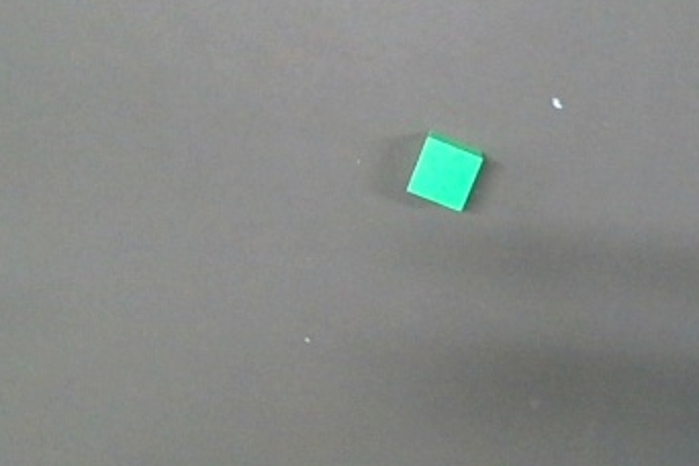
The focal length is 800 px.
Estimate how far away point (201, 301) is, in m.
0.524
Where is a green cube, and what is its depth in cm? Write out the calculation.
Location: (446, 166)
Endpoints: (434, 200), (457, 143)
Apparent span = √((457 − 434)² + (200 − 143)²) = 61 px
Physical span ≈ 3.7 cm
Distance = focal length × physical span ÷ apparent span = 800 × 3.7 ÷ 61 = 48.5 cm
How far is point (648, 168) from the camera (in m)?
0.498
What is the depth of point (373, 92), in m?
0.491
